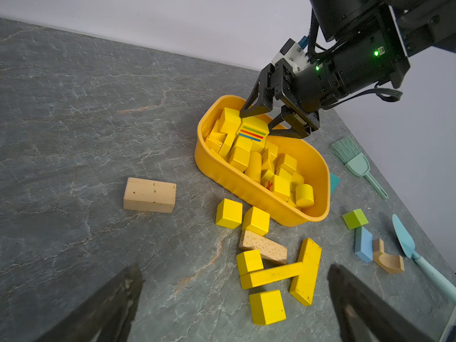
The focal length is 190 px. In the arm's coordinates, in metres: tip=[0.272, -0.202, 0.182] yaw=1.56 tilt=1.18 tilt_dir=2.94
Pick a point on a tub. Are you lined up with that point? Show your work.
Tub: pixel (248, 190)
Going straight down, the gripper lands at: (167, 306)
Error right in the image ≈ 0.087 m
Error up in the image ≈ 0.137 m
Image right, in the arm's axes = (cos(yaw), sin(yaw)) = (cos(1.56), sin(1.56)) = (0.011, 1.000)
Image up, in the arm's axes = (-sin(yaw), cos(yaw)) = (-1.000, 0.011)
Move = error right × image right + error up × image up = 0.087 × (0.011, 1.000) + 0.137 × (-1.000, 0.011) = (-0.136, 0.089) m
Goal = tip + move = (0.272, -0.202) + (-0.136, 0.089) = (0.136, -0.113) m
Length of the move = √((-0.136)² + 0.089²) = 0.163 m
Lined up (within 0.02 m)? 0.163 ≥ 0.02, so no
